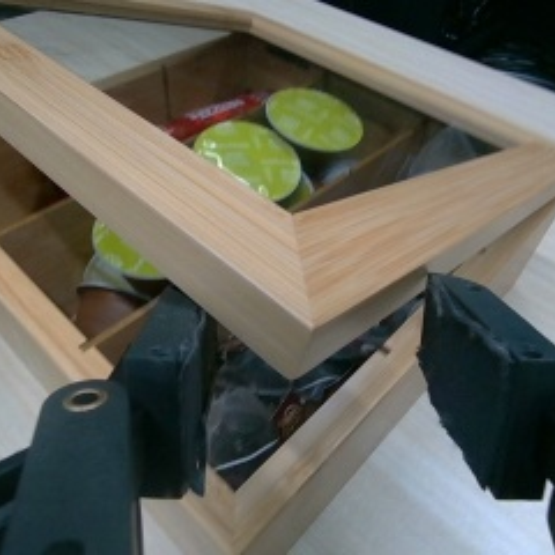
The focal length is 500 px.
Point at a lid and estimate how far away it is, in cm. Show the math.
Pixel: (239, 144)
Opposite edges: (213, 127), (298, 183)
Span in the image = √((298 - 213)² + (183 - 127)²) = 102 px
Real span ≈ 5.1 cm
Distance = focal length × real span / span in the image = 500 × 5.1 / 102 = 25.0 cm
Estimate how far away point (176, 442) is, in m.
0.073
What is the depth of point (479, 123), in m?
0.248
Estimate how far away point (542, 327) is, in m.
0.275
